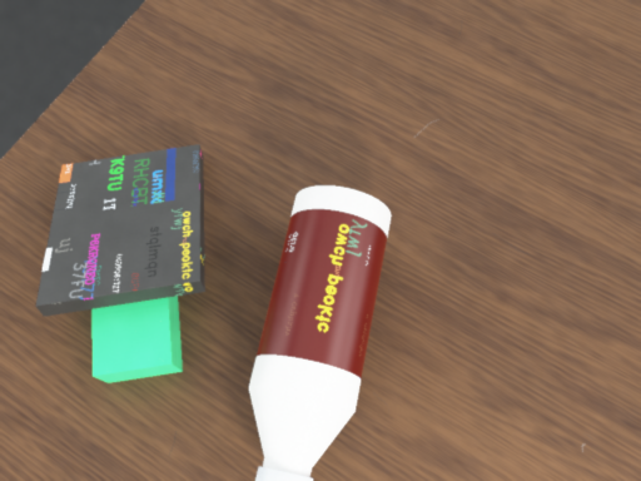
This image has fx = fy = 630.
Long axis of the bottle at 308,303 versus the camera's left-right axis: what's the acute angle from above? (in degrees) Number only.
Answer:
78
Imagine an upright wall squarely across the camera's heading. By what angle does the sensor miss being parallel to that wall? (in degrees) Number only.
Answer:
68
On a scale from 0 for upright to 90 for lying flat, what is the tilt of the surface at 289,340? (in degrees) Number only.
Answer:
70
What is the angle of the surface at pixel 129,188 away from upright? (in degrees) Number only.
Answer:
73
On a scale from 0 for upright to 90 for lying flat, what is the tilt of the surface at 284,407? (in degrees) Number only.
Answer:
61
